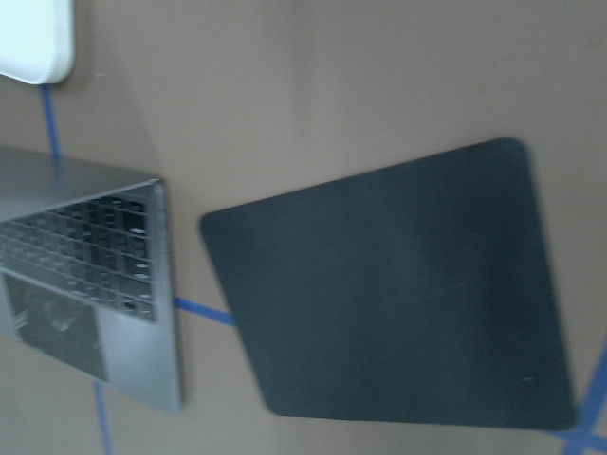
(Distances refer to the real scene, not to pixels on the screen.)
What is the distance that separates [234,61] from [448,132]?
0.125m

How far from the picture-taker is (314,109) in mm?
237

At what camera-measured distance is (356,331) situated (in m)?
0.275

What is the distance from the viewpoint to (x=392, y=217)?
0.238 m

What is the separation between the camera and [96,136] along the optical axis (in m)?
0.318

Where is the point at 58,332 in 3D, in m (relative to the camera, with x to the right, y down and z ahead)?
(-0.236, 0.102, 0.420)

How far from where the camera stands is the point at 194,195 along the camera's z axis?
0.296 meters

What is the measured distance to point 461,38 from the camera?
0.195 metres

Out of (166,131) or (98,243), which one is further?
(98,243)

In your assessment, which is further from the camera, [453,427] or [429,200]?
[453,427]

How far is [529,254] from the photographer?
0.698ft

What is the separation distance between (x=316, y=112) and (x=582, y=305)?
0.165 meters

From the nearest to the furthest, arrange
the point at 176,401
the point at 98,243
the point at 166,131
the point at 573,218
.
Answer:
the point at 573,218
the point at 166,131
the point at 98,243
the point at 176,401

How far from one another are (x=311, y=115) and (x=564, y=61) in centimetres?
11.9

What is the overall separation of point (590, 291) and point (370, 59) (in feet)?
0.504

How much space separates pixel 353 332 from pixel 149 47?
219 millimetres

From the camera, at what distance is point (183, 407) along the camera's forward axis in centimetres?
38.4

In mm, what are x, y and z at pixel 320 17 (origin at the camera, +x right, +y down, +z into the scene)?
(8, -105, 219)

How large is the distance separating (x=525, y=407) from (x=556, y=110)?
160 mm

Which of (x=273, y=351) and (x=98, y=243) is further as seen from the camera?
(x=98, y=243)

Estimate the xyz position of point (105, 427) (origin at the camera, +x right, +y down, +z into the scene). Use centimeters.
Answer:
(-20.8, 21.2, 45.8)

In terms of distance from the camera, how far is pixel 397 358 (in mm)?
268

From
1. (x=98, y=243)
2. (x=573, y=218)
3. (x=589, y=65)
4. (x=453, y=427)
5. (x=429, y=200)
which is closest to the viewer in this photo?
(x=589, y=65)
